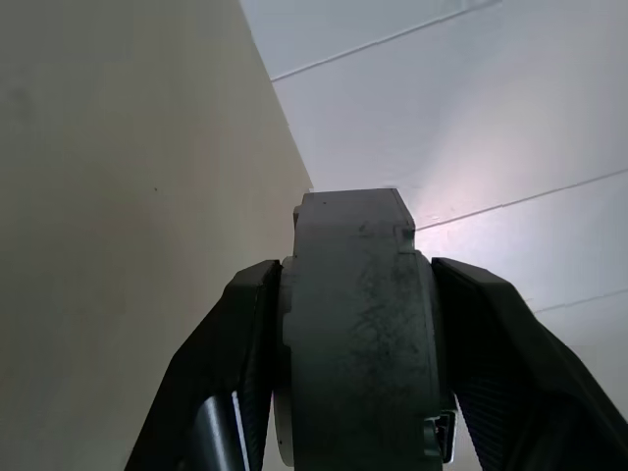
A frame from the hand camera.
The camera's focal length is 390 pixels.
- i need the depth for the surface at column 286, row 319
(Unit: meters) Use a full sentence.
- The surface at column 286, row 319 sits 0.075 m from the camera.
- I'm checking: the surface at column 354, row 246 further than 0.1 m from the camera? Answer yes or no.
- no
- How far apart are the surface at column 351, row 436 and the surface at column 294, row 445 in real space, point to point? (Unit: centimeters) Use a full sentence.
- The estimated distance from the surface at column 294, row 445 to the surface at column 351, row 436 is 1.1 cm.
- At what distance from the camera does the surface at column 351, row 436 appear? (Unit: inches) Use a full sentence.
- Measured from the camera, the surface at column 351, row 436 is 2.7 in away.
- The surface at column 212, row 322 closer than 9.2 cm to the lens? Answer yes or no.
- yes
